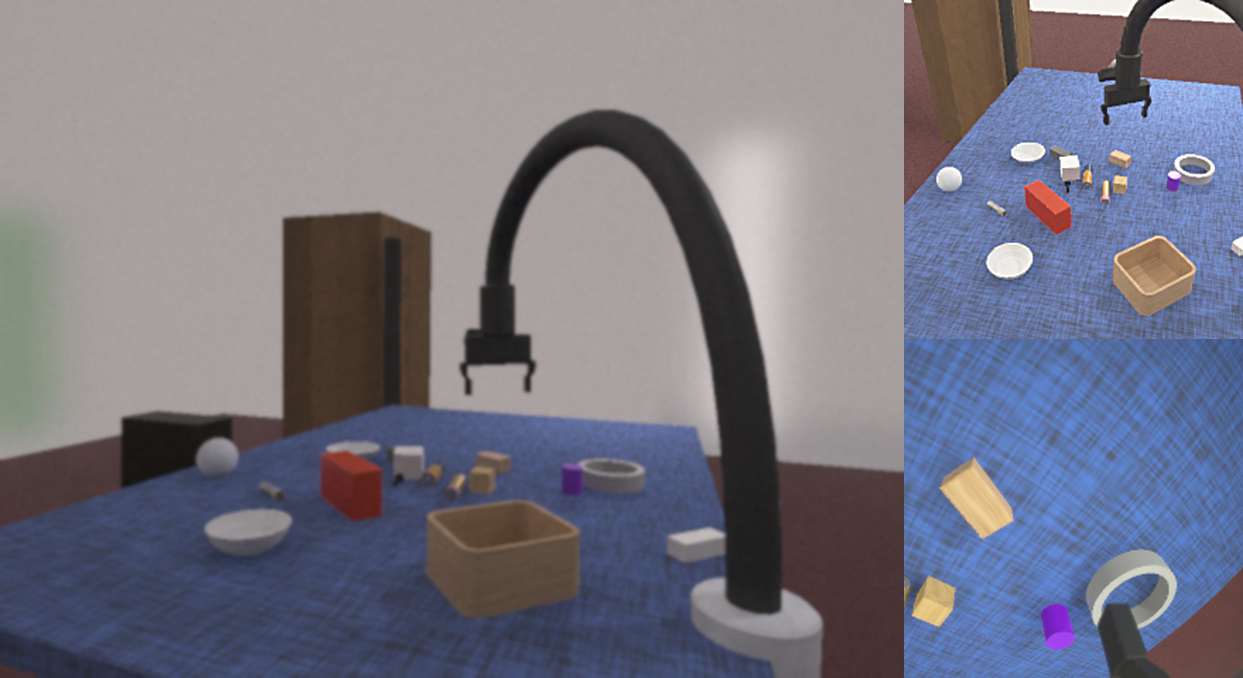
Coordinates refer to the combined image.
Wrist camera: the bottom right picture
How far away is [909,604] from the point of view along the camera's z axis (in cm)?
22.2

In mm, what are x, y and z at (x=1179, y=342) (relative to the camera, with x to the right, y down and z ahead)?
(92, -130, 185)

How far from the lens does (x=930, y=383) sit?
15.2 cm

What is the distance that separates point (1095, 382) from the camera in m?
0.184

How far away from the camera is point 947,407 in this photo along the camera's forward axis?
163mm

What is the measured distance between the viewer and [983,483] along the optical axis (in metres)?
0.169

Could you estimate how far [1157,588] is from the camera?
0.291 metres

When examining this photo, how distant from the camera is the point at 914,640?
0.806 ft

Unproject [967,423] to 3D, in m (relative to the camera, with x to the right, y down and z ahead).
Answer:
(-0.067, -0.060, 0.172)

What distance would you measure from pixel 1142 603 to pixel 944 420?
270 millimetres

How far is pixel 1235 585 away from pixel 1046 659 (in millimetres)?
2149

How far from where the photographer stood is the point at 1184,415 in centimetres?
21.2
